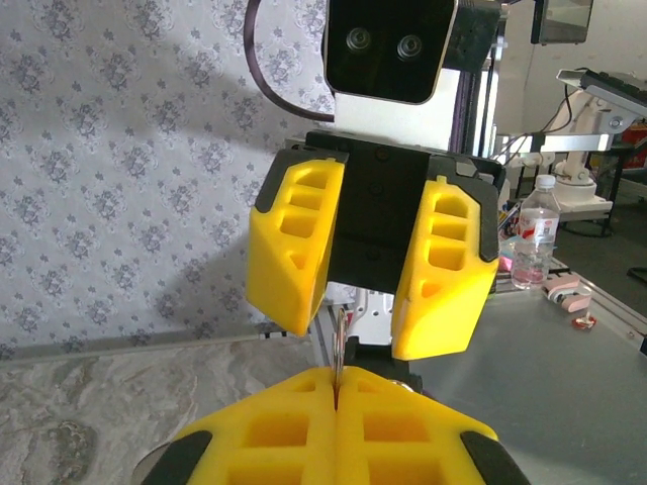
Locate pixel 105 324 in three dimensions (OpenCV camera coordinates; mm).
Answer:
(-402, 147, 710)

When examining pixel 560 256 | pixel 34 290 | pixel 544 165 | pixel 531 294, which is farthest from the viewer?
pixel 560 256

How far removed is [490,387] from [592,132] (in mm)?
467

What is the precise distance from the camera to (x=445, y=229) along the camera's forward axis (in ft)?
0.426

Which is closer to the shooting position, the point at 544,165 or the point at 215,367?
the point at 215,367

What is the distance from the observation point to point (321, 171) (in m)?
0.144

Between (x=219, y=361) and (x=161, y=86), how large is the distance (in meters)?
0.425

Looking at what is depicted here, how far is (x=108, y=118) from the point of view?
584 mm

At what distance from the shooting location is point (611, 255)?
2713mm

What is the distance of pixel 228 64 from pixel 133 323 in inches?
18.89

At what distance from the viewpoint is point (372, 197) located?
0.560ft

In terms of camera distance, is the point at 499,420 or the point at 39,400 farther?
the point at 39,400

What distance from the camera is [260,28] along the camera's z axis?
1.875ft

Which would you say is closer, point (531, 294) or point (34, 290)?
point (34, 290)

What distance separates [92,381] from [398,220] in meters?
0.600

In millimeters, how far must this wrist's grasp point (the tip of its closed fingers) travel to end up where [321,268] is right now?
40

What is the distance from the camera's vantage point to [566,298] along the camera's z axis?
2.374 ft

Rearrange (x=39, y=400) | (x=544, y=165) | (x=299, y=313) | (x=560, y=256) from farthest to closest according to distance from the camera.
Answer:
(x=560, y=256) → (x=544, y=165) → (x=39, y=400) → (x=299, y=313)

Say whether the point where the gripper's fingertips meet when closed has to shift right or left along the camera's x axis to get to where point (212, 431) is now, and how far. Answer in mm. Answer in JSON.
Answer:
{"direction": "left", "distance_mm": 20}

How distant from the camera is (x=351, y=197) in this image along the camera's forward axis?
0.565ft

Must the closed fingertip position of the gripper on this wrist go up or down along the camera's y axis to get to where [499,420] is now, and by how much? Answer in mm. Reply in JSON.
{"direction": "down", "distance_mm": 193}

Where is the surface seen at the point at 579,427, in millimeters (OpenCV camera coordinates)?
(315, 232, 492)

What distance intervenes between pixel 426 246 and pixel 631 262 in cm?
318.5

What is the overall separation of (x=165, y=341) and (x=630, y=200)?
13.788 feet

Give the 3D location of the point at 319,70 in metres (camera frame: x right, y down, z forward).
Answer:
(-0.013, -0.265, 0.606)

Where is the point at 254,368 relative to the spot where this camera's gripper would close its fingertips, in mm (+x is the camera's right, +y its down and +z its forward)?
(-115, 156, 513)

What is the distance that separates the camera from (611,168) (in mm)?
3246
